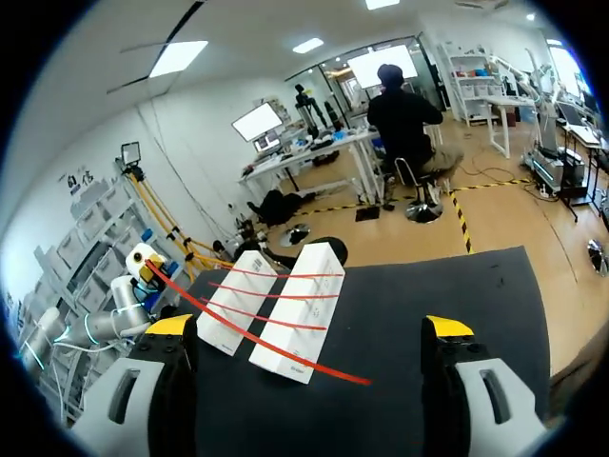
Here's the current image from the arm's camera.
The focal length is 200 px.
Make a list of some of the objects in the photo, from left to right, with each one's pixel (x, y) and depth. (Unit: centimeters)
white rectangular box: [210, 330], 38.0 cm
white monitor: [263, 119], 211.9 cm
white rectangular box: [315, 259], 40.2 cm
white desk: [357, 146], 166.7 cm
black stool: [423, 209], 153.8 cm

